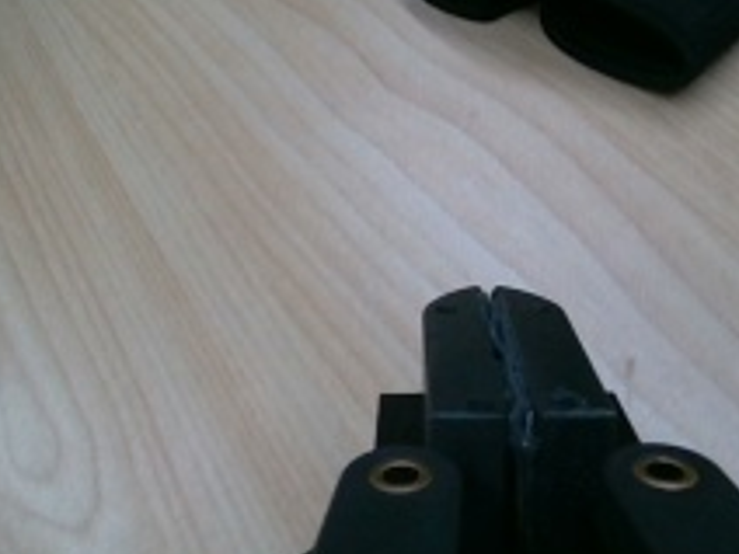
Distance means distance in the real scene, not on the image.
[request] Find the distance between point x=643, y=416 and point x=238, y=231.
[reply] approx. 0.098 m
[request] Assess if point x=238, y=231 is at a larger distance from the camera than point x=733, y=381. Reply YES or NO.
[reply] YES
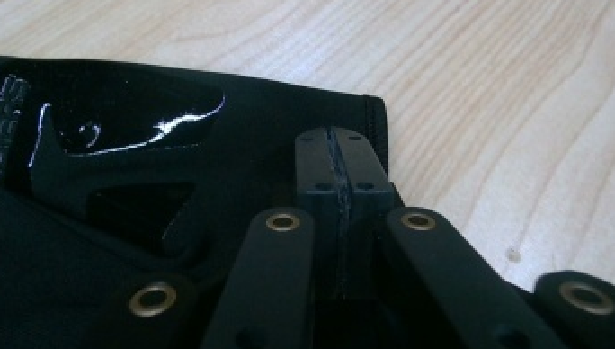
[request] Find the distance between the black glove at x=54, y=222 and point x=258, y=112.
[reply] approx. 0.059 m
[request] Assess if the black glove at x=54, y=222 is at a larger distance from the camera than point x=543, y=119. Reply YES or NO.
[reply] NO
